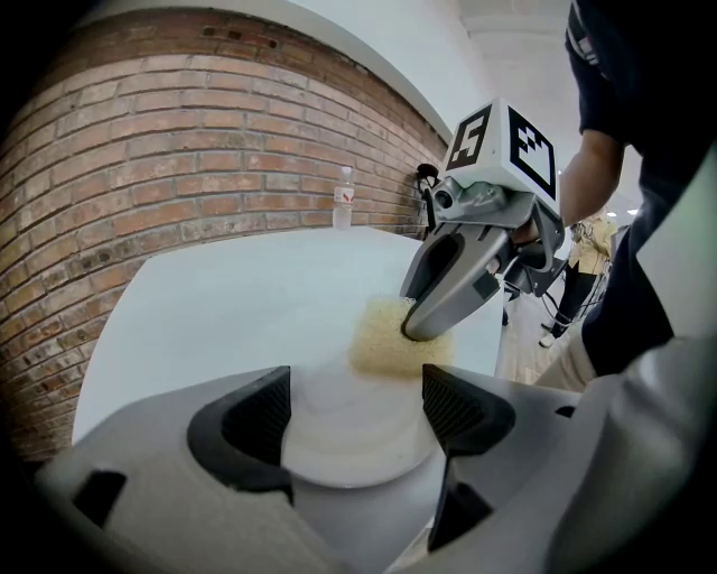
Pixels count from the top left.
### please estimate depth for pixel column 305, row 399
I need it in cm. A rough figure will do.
10

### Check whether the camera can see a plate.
Yes.

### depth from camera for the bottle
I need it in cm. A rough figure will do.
57

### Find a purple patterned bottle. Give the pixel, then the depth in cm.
Not visible.

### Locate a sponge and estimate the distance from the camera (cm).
column 380, row 343, 13 centimeters

